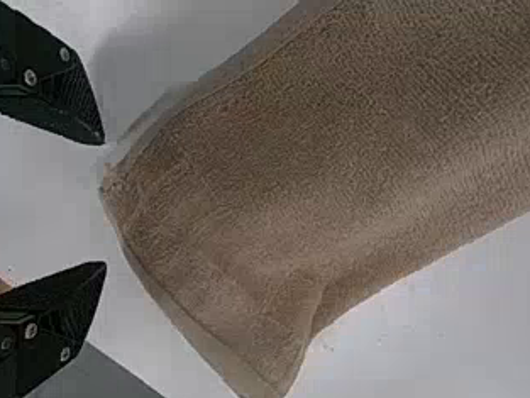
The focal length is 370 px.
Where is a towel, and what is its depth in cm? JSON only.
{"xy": [383, 131], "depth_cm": 16.6}
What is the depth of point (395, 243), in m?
0.197
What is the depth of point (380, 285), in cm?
20.8
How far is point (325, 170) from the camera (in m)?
0.173
